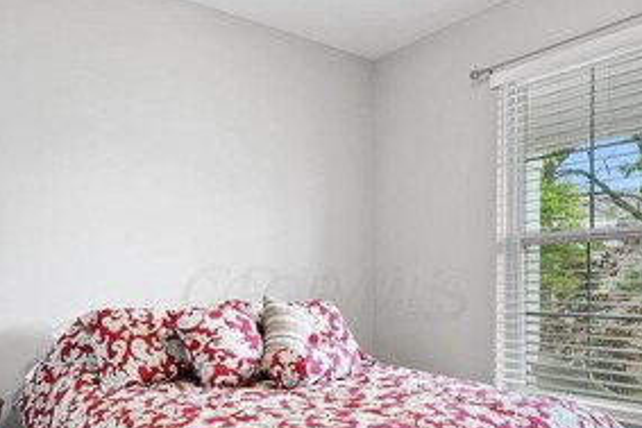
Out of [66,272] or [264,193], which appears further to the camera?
[264,193]

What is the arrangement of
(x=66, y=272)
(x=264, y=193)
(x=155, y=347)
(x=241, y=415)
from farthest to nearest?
(x=264, y=193) > (x=66, y=272) > (x=155, y=347) > (x=241, y=415)

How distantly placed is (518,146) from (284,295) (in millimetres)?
1528

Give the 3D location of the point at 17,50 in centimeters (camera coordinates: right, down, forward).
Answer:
(-135, -70, 290)

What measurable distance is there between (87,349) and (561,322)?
2222mm

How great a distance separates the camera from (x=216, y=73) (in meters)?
3.52

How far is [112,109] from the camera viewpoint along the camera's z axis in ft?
10.3

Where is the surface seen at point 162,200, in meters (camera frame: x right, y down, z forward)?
(-0.81, -0.05, 3.25)

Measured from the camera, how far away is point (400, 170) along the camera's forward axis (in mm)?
3988

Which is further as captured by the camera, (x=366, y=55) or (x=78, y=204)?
(x=366, y=55)

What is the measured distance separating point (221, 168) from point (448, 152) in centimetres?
130

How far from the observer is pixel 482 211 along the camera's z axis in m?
3.46

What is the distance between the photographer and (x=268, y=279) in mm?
3604

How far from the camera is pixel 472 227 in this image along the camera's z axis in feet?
11.5

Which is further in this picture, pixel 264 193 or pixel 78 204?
pixel 264 193

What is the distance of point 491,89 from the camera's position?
348cm

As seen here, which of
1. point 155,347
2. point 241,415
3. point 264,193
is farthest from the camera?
point 264,193

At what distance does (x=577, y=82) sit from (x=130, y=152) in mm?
2205

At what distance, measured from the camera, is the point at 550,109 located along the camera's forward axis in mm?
3243

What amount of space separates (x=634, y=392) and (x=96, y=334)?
2340 millimetres

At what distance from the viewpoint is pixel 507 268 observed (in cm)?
331

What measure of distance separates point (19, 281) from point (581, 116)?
2.72 meters

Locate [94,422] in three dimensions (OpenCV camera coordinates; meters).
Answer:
(-0.74, 0.69, 1.98)
